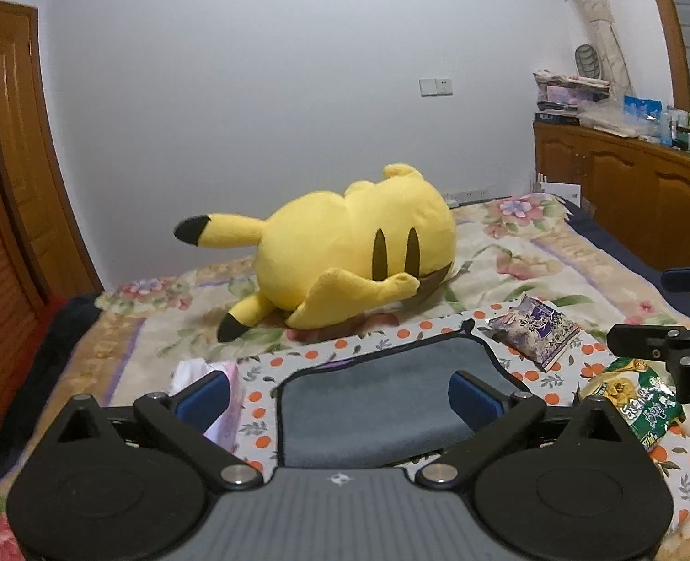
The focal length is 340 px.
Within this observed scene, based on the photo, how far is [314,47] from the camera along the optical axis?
4.266 ft

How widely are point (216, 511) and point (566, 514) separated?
0.061 meters

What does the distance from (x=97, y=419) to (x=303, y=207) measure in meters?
0.558

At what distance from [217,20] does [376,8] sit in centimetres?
74.7

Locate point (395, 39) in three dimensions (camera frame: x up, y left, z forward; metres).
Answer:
(1.159, -0.242, 1.322)

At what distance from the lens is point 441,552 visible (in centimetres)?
3.7

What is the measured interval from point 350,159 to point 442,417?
1422 mm

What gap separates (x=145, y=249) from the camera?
5.197 feet

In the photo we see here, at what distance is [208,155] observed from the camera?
144.6 cm

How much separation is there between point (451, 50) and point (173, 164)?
1.481m

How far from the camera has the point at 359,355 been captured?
51.1cm

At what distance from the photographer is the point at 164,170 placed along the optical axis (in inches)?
56.45

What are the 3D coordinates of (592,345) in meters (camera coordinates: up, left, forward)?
(-0.095, -0.385, 0.419)

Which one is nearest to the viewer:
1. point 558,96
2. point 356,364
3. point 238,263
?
point 356,364

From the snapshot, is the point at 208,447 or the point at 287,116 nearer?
the point at 208,447

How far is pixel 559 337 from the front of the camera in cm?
43.6

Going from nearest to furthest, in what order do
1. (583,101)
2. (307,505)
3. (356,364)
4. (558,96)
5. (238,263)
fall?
(307,505) < (356,364) < (238,263) < (583,101) < (558,96)

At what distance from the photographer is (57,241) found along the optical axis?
1.229 meters

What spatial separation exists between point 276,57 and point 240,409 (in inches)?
58.71

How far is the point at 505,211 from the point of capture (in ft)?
3.063

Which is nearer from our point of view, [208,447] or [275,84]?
[208,447]

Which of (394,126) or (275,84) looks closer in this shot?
(275,84)

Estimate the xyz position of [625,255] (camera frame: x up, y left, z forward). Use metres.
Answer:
(0.075, -0.728, 0.657)
